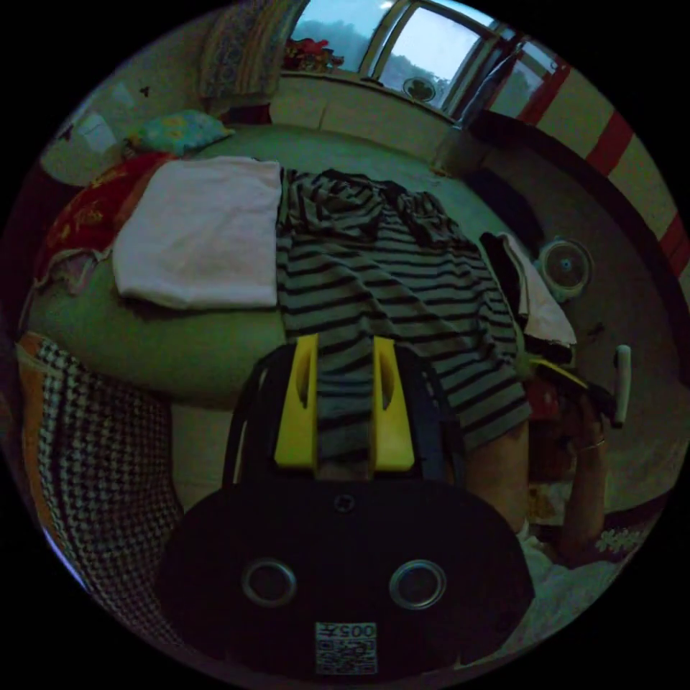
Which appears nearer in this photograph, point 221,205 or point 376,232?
point 221,205

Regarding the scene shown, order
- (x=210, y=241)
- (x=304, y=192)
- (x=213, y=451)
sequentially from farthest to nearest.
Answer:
(x=213, y=451) → (x=304, y=192) → (x=210, y=241)

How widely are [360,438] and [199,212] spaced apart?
61.9cm

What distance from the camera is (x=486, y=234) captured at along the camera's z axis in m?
0.809

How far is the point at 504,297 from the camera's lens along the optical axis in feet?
2.242

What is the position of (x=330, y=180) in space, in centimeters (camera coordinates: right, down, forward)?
(-8.2, -70.1, 64.9)

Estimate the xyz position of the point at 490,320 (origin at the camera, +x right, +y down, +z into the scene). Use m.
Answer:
(0.466, -0.107, 0.572)

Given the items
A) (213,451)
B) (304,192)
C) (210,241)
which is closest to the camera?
(210,241)

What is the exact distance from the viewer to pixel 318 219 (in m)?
0.515

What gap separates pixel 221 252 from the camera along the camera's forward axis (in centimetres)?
36.9

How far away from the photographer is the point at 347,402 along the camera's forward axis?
0.351 metres

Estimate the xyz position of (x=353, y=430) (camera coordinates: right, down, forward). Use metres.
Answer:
(0.005, 0.132, 0.329)

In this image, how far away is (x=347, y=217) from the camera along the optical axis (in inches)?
22.92

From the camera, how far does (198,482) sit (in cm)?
75.8

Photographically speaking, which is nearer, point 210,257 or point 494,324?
point 210,257

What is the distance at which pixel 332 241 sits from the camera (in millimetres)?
530

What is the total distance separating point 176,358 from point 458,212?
1515 mm

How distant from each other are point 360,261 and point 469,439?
53.3cm

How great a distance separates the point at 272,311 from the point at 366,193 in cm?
63.1

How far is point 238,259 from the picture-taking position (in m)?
0.393

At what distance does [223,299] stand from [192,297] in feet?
0.228

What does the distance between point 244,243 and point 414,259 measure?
50.5 centimetres

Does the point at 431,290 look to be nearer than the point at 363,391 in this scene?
No
